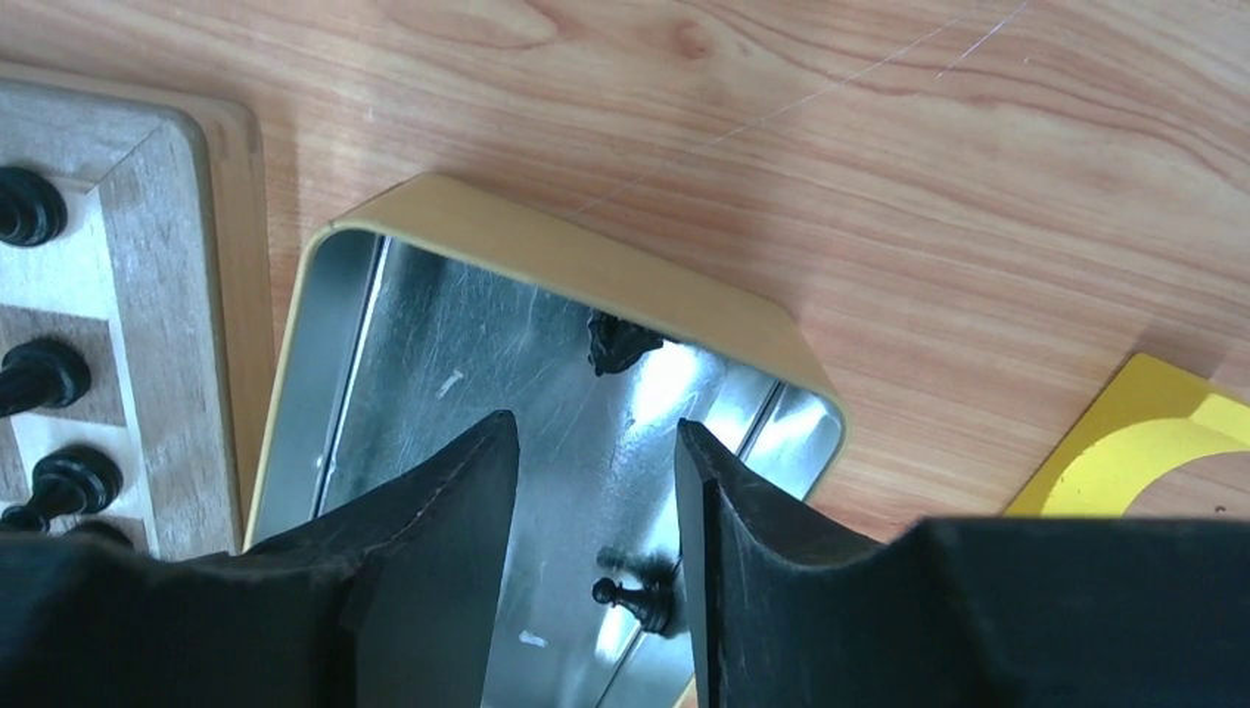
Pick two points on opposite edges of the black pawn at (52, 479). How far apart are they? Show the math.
Actual size ≈ 1.6 cm
Opposite edges: (44, 457), (65, 514)
Size in the image = √((65 - 44)² + (514 - 457)²) = 61 px
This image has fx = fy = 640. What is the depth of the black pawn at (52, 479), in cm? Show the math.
Distance from the camera = focal length · actual size / size in the image = 640 · 1.6 / 61 = 16.8 cm
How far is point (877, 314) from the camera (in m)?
0.172
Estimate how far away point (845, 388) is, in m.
0.181
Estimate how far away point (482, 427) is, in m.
0.133
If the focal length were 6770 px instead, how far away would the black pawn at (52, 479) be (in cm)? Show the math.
Distance from the camera = focal length · actual size / size in the image = 6770 · 1.6 / 61 = 177.6 cm
